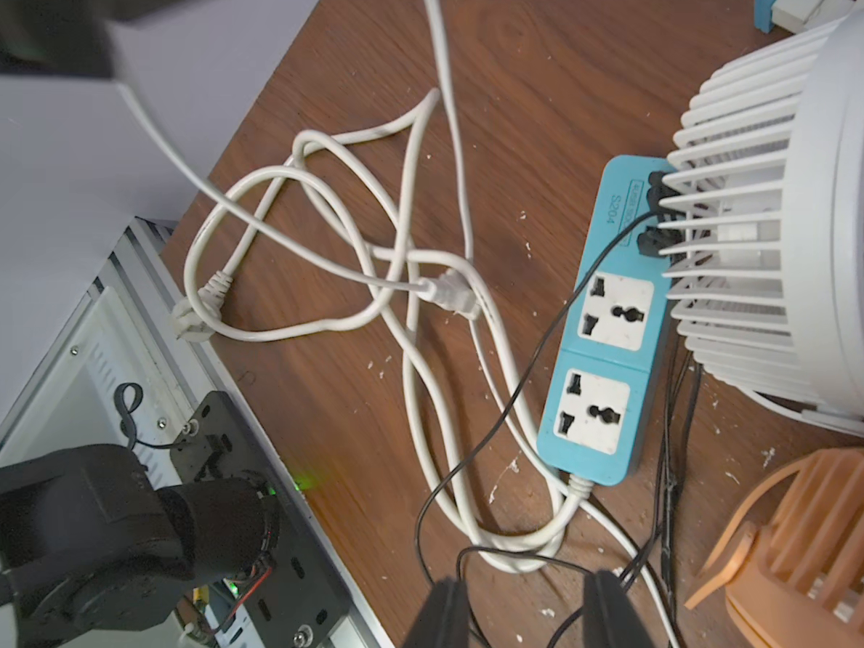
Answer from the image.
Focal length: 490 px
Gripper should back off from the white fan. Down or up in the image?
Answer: Down.
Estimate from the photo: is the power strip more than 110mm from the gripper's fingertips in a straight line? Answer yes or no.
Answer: Yes.
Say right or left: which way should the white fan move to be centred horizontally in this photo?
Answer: Left.
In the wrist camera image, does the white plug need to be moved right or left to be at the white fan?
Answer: Right.
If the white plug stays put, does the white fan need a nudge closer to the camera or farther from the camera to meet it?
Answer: Farther.
